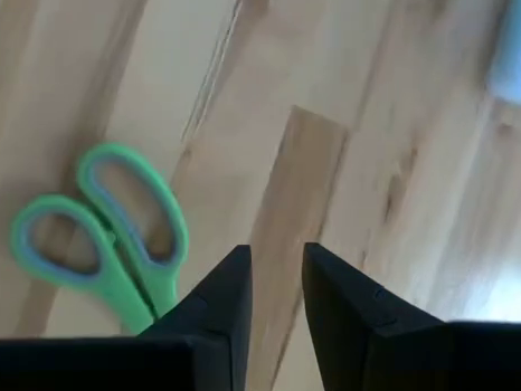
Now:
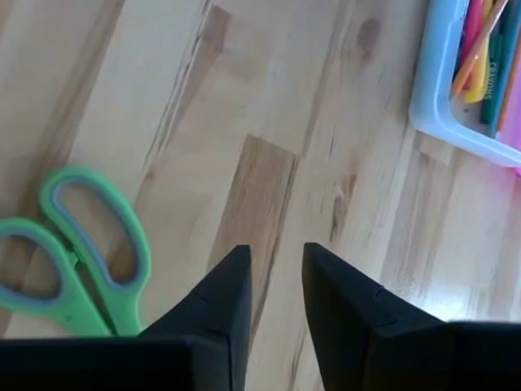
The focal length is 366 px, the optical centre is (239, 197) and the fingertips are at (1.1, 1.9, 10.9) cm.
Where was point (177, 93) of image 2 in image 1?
[215, 63]
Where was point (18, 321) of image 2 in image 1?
[62, 295]
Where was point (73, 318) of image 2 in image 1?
[113, 295]
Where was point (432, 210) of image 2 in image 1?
[509, 189]
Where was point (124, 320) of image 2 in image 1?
[162, 298]
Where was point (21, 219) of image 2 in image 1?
[61, 197]
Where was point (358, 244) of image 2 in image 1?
[416, 227]
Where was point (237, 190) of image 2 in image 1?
[280, 167]
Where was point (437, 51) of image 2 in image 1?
out of view
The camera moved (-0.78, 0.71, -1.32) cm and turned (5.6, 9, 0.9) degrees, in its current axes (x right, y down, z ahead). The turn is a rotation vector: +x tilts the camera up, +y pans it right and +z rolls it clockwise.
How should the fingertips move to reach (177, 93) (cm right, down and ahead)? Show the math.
Match in image 1: (215, 63)
Lens distortion: small
Without the rotation = (215, 63) rotated by (-5.6, -9, -0.9) degrees = (156, 101)
Disparity in x = 156 - 177 = -21 px
Pixels from centre = 156 - 239 = -83 px
Depth = (focal length · move right - pixels from centre · move ahead) / disparity = (366 · (-0.78) - (-83) · (-1.32)) / (-21) = (-285.48 - 109.56) / (-21) = -395.04 / (-21) = 18.8 cm
Right of the camera = (x - centre x) · depth / focal length = (177 - 239) · 18.8 / 366 = -3.2 cm
Down from the camera = (y - centre y) · depth / focal length = (93 - 197) · 18.8 / 366 = -5.3 cm
Offset = (right, down, depth) - fingertips = (-3.2, -5.3, 18.8) - (1.1, 1.9, 10.9) = (-4.3, -7.2, 7.9) cm
Would the fingertips close on that exact spot? no
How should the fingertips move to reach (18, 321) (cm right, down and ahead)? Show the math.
Match in image 1: (62, 295)
Lens distortion: small
Without the rotation = (62, 295) rotated by (-5.6, -9, -0.9) degrees = (-21, 350)
Disparity in x = -21 - 18 = -39 px
Pixels from centre = -21 - 239 = -260 px
Depth = (focal length · move right - pixels from centre · move ahead) / disparity = (366 · (-0.78) - (-260) · (-1.32)) / (-39) = (-285.48 - 343.2) / (-39) = -628.68 / (-39) = 16.1 cm
Right of the camera = (x - centre x) · depth / focal length = (18 - 239) · 16.1 / 366 = -9.7 cm
Down from the camera = (y - centre y) · depth / focal length = (321 - 197) · 16.1 / 366 = 5.5 cm
Offset = (right, down, depth) - fingertips = (-9.7, 5.5, 16.1) - (1.1, 1.9, 10.9) = (-10.8, 3.6, 5.2) cm
Would the fingertips close on that exact spot? no
